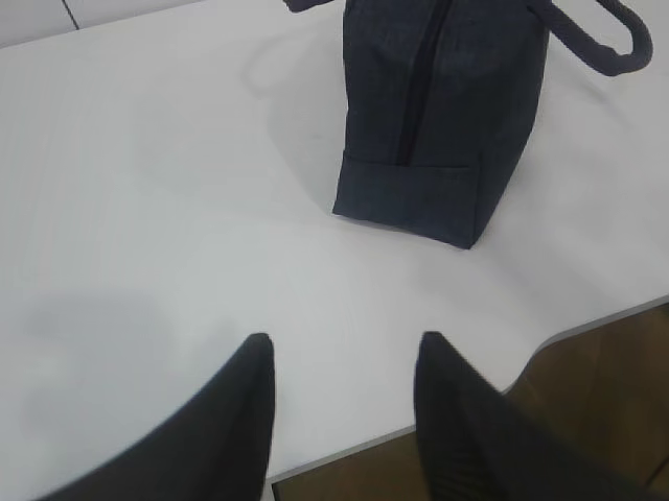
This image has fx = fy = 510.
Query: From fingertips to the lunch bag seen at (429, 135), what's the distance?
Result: 27.0 centimetres, roughly.
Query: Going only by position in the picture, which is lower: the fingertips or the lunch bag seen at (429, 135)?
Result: The fingertips are lower in the picture.
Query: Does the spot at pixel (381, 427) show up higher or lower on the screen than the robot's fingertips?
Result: The spot at pixel (381, 427) is lower in the picture.
